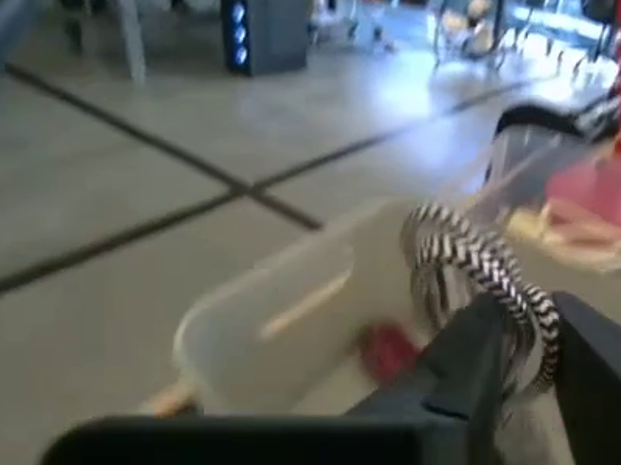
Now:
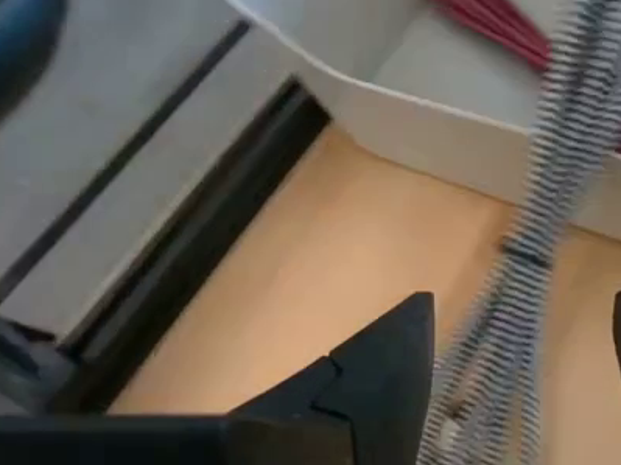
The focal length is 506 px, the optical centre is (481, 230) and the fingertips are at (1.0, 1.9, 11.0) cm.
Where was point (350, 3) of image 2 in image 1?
[284, 351]
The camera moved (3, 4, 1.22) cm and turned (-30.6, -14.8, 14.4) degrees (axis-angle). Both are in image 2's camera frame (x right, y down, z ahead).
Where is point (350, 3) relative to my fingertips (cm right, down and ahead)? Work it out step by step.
Match in image 1: (284, 351)
Lens distortion: small
Corrected for the turn = (284, 351) rotated by (30.6, 14.8, -14.4) degrees = (425, 104)
Disparity in y = 104 − 3 = 101 px
Pixels from centre = 104 − 230 = -126 px
Depth = (focal length × move down − pixels from centre × move ahead) ÷ disparity = (506 × 4 − (-126) × 1.22) ÷ 101 = (2024 − (-153.72)) ÷ 101 = 2177.72 ÷ 101 = 21.6 cm
Right of the camera = (x − centre x) × depth ÷ focal length = (350 − 481) × 21.6 ÷ 506 = -5.6 cm
Down from the camera = (y − centre y) × depth ÷ focal length = (3 − 230) × 21.6 ÷ 506 = -9.7 cm
From the fingertips = (right, down, depth) − fingertips = (-5.6, -9.7, 21.6) − (1.0, 1.9, 11.0) = (-6.6, -11.6, 10.6) cm
Between the fingers? no
